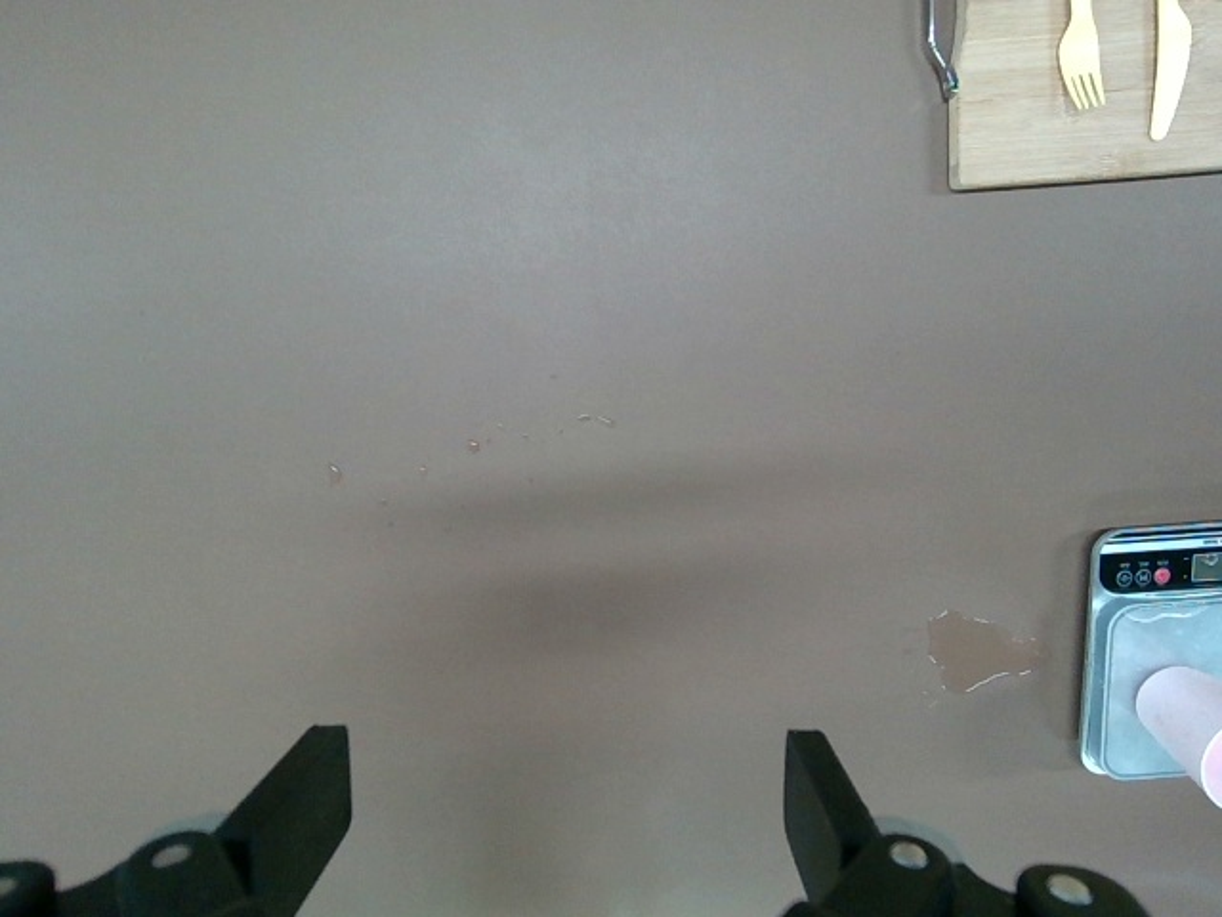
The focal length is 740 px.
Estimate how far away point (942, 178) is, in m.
0.517
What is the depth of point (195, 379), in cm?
53.0
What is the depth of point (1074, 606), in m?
0.579
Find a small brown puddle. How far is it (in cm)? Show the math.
Position in the image: (974, 650)
Edge pixels: (970, 690), (989, 624)
Span in pixels = √((989 - 970)² + (690 - 624)²) = 69 px
Physical span ≈ 5.7 cm
Distance from the camera = focal length × physical span / span in pixels = 740 × 5.7 / 69 = 61.1 cm
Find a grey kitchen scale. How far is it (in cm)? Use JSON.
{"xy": [1156, 577], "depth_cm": 55.2}
